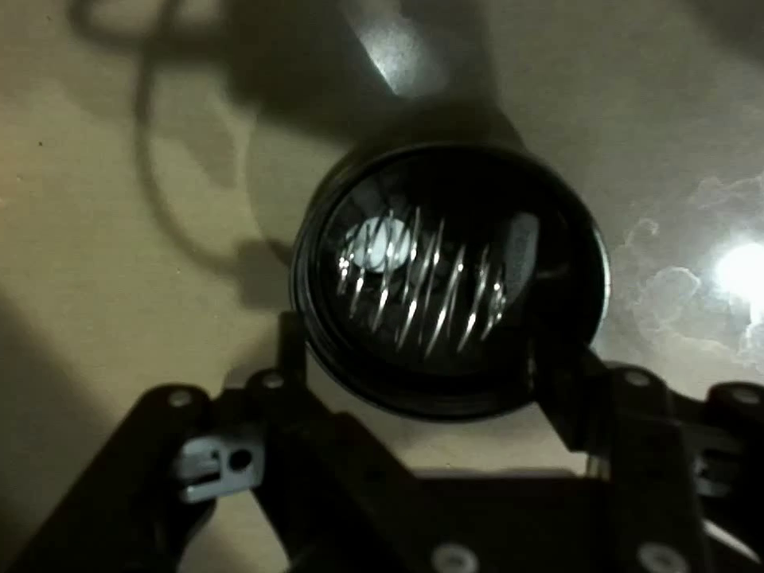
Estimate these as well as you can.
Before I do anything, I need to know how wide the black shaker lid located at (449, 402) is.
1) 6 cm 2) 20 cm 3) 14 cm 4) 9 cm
4
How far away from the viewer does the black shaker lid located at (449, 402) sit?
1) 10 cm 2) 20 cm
2
